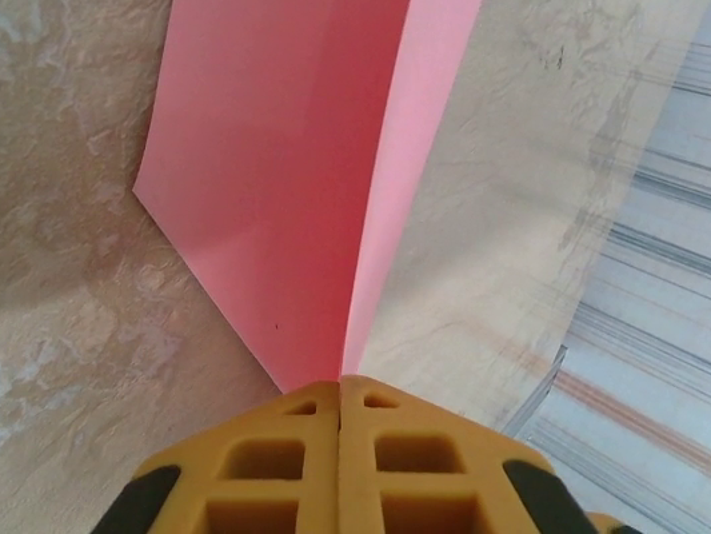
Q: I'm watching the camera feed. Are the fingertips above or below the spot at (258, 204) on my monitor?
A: below
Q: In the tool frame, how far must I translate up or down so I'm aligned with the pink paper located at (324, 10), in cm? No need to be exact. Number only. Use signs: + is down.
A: -6
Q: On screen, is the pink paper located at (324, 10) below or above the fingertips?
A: above
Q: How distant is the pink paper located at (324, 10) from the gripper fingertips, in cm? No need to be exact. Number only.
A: 7
